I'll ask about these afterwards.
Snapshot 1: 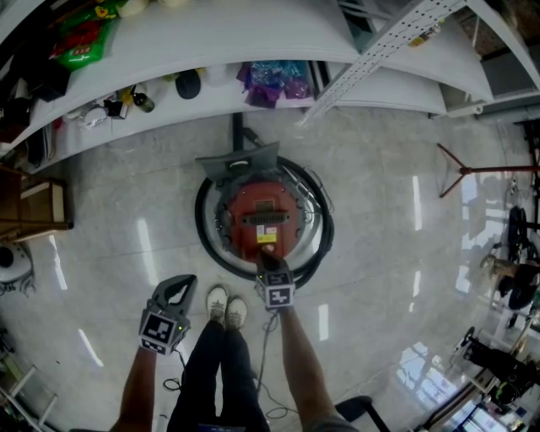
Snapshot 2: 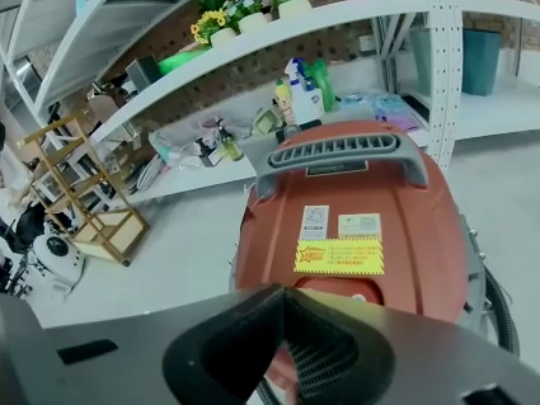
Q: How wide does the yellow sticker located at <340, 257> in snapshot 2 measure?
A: Around 2.6 centimetres
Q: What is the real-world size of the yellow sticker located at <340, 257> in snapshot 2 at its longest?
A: Around 6.3 centimetres
